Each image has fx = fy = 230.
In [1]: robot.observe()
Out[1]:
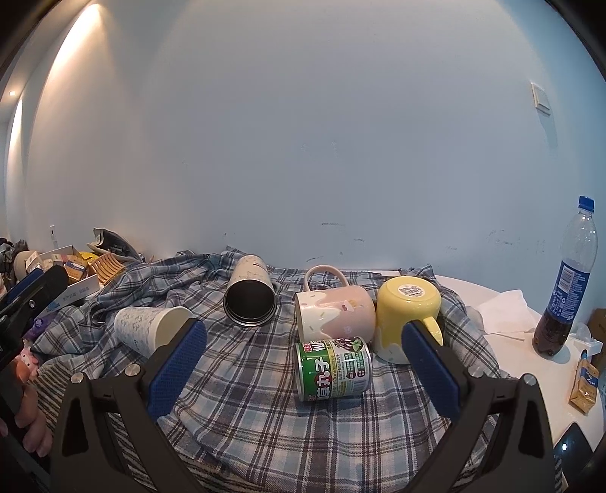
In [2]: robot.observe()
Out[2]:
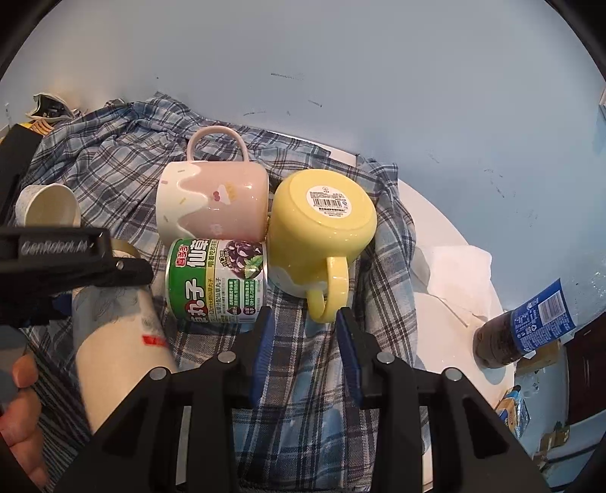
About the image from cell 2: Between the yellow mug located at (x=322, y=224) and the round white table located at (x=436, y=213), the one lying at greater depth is the round white table.
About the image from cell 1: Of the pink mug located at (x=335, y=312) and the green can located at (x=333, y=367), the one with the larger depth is the pink mug.
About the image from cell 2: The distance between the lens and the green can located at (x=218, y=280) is 5.7 inches.
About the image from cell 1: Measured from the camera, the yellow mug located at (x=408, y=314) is 9.3 inches away.
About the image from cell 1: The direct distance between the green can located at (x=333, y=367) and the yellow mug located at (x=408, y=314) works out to 4.1 inches.
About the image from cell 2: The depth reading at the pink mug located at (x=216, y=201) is 6.6 inches.
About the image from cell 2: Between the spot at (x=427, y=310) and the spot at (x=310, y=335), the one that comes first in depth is the spot at (x=310, y=335).
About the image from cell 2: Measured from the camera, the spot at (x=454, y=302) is 10.2 inches away.
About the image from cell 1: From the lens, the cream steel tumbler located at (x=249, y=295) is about 15.0 inches away.
